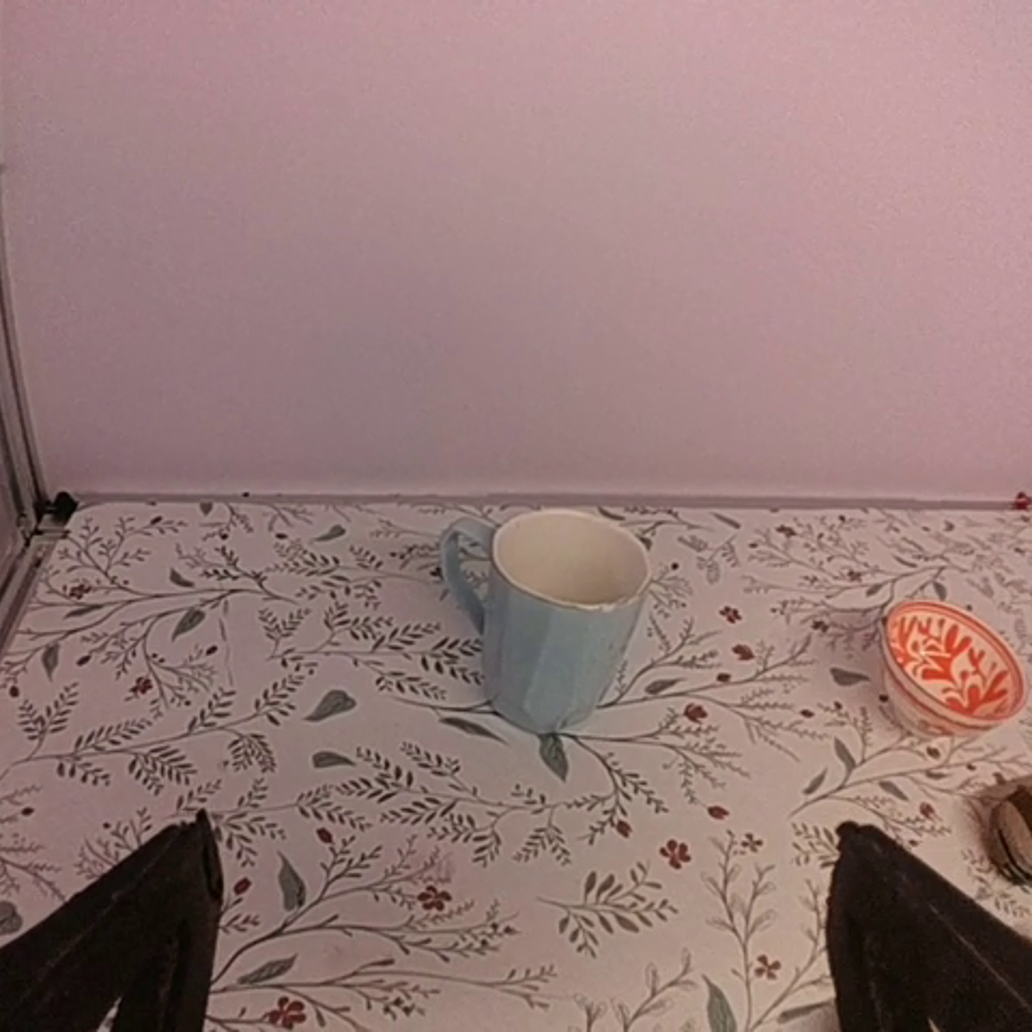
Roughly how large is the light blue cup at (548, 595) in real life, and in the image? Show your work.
Real size ≈ 12.1 cm
Endpoints: (540, 513), (562, 726)
Apparent size = sqrt((562 - 540)^2 + (726 - 513)^2) = 214 px
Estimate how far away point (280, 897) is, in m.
0.302
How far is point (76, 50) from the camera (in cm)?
37.3
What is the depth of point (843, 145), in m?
0.512
